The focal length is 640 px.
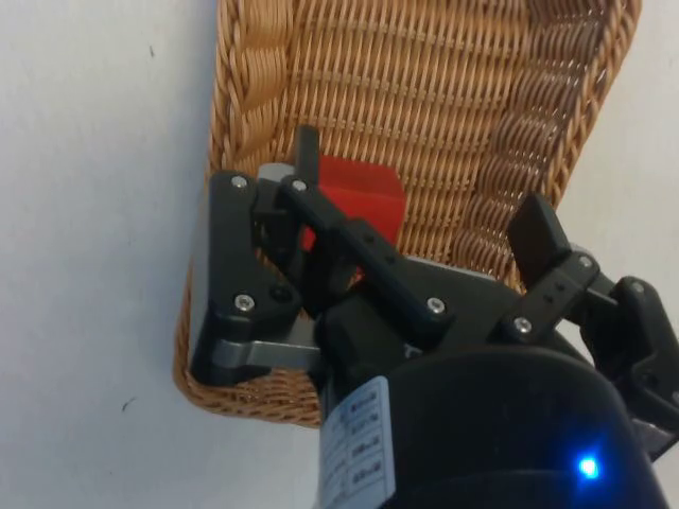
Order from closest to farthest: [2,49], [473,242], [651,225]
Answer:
[2,49], [473,242], [651,225]

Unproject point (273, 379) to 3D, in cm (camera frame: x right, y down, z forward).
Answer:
(-4.4, 7.3, 41.2)

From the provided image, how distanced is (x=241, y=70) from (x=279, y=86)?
0.138ft

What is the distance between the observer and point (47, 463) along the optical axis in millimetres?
481

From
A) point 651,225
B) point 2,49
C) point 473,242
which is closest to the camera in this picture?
point 2,49

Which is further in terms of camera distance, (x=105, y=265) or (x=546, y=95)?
(x=105, y=265)

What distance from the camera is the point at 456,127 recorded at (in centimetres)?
38.0

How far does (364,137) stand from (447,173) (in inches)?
2.26

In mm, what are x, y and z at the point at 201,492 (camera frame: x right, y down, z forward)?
(-110, 178, 509)

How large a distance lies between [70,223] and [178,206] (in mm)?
66

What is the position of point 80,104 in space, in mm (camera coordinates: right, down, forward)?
(-146, -90, 363)

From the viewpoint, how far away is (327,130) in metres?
0.369

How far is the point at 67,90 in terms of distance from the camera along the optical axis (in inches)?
14.13

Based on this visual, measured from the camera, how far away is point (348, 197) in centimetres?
32.3

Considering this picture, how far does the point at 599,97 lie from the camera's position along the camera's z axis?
1.072 feet

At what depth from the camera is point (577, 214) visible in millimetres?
427

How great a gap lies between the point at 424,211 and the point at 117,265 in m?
0.198

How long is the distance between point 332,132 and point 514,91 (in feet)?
0.349

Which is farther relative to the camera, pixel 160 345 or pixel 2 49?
pixel 160 345

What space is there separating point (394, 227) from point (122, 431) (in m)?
0.271

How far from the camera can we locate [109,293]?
420mm

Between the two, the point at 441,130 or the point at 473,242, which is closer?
the point at 441,130

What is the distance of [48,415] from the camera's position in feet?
1.512
